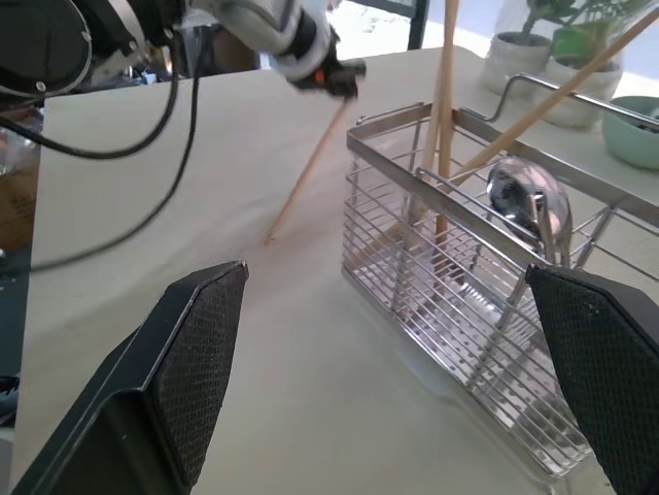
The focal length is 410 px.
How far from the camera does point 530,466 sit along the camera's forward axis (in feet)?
0.80

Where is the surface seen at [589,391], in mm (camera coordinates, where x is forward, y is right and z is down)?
(76, 50, 27)

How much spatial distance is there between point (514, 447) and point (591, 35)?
59.8cm

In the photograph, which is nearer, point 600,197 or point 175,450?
point 175,450

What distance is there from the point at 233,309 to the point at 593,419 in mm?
75

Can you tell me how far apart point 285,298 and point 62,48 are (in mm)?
221

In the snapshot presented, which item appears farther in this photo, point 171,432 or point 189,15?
point 189,15

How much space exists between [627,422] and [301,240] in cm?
33.3

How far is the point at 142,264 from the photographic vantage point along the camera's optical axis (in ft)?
1.18

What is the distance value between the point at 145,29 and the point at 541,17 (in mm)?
591

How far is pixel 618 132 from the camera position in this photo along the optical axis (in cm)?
51.5

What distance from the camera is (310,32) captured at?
0.33 metres

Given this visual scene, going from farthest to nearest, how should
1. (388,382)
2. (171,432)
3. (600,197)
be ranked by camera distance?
1. (388,382)
2. (600,197)
3. (171,432)

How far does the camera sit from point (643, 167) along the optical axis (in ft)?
1.69

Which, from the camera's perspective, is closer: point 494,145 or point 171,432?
point 171,432

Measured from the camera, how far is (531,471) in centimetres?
24.0

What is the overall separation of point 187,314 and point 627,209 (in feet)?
0.75

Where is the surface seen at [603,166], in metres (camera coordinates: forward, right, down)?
(0.514, 0.359, -0.105)

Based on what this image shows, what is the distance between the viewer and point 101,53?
25.2 cm

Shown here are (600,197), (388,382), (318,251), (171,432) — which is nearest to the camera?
(171,432)

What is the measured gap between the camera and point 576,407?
8.0 centimetres

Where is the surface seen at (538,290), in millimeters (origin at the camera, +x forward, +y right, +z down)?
(97, 51, 10)

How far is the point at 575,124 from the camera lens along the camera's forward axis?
23.00 inches
